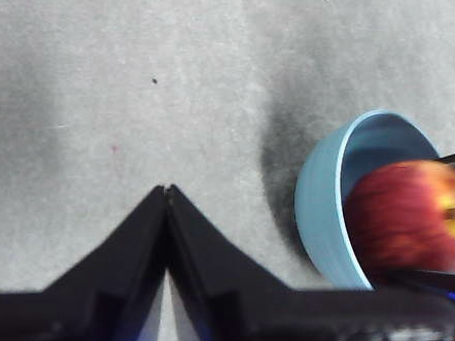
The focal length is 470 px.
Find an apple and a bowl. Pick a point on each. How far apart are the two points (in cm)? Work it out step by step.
Apple: pixel (415, 215), depth ≈ 24.8 cm
Bowl: pixel (380, 138), depth ≈ 31.3 cm
Gap in the image plane ≈ 3.8 cm
Depth gap = 31.3 - 24.8 = 6.5 cm
Straight-line distance = sqrt(gap in the image plane^2 + depth gap^2) = sqrt(3.8^2 + 6.5^2) = 7.5 cm
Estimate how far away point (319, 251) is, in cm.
26.5
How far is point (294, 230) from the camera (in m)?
0.301
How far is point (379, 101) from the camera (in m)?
0.389
